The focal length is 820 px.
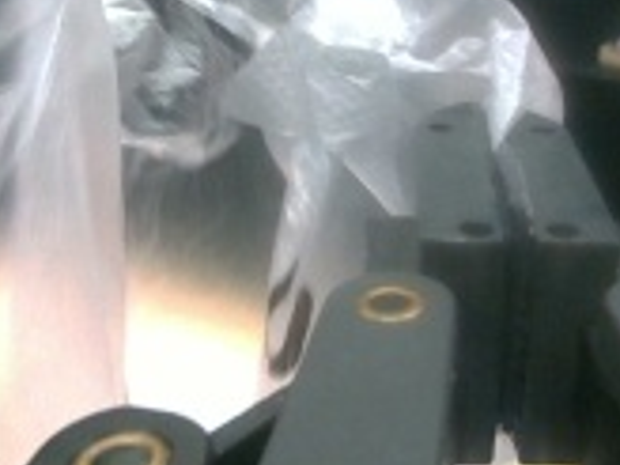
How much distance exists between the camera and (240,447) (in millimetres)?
70

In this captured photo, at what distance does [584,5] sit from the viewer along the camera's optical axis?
1808 mm

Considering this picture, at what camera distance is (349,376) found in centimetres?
6.4

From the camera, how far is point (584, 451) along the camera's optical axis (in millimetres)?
80

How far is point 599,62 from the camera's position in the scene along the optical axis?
1115 mm

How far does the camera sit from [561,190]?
8.5cm

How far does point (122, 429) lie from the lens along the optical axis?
0.063m

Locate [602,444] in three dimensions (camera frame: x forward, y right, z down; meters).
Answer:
(0.075, 0.027, 0.020)

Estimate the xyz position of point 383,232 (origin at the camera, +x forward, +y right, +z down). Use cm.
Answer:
(8.6, 0.8, 0.0)

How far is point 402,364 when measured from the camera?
6.4 cm

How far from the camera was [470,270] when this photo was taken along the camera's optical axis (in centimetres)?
7.9
